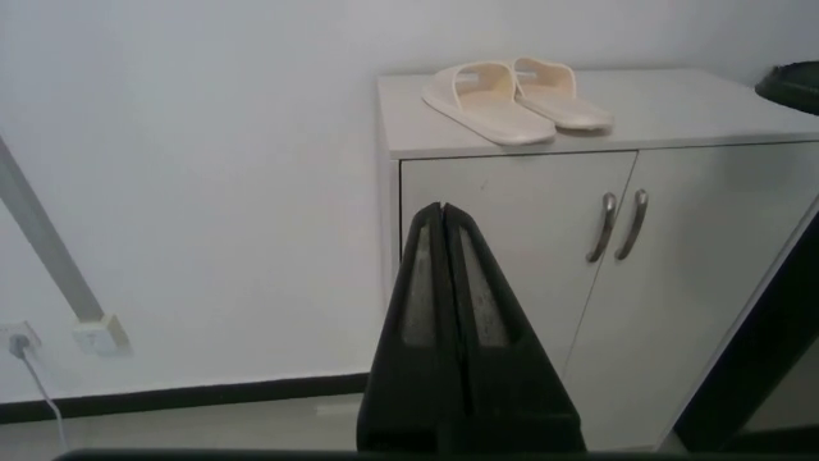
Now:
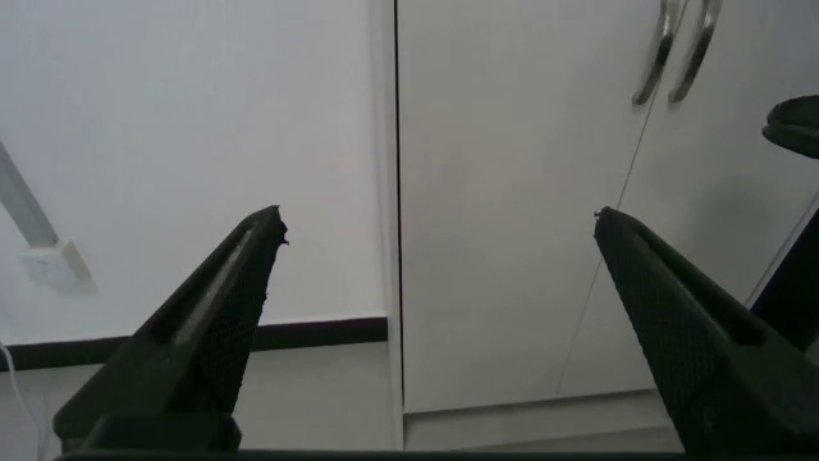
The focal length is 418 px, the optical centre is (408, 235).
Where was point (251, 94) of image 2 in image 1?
[274, 202]
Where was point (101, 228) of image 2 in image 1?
[141, 306]
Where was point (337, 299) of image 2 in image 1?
[344, 354]
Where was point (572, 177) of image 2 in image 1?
[540, 307]
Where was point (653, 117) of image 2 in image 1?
[603, 268]
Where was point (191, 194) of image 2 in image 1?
[220, 278]
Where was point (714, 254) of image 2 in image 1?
[657, 349]
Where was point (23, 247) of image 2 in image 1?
[74, 322]
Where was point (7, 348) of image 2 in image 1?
[52, 401]
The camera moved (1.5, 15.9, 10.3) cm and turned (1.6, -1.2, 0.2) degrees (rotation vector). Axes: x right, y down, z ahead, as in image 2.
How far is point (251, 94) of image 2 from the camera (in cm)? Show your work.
Same point in image 1: (274, 202)
Lens distortion: small
Corrected for the turn = (274, 202) rotated by (-1.6, 1.2, -0.2) degrees = (284, 214)
Shift in y = 214 - 94 = 120 px
Pixels from centre = 214 - 235 = -21 px
Depth = (focal length · move down - pixels from centre · move ahead) / shift = (418 · 15.9 - (-21) · 10.3) / 120 = (6646.2 - (-216.3)) / 120 = 6862.5 / 120 = 57.2 cm
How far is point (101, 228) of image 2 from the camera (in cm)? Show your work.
Same point in image 1: (141, 306)
Lens distortion: small
Corrected for the turn = (141, 306) rotated by (-1.6, 1.2, -0.2) degrees = (152, 318)
Shift in y = 318 - 228 = 90 px
Pixels from centre = 318 - 235 = 83 px
Depth = (focal length · move down - pixels from centre · move ahead) / shift = (418 · 15.9 - 83 · 10.3) / 90 = (6646.2 - 854.9) / 90 = 5791.3 / 90 = 64.3 cm
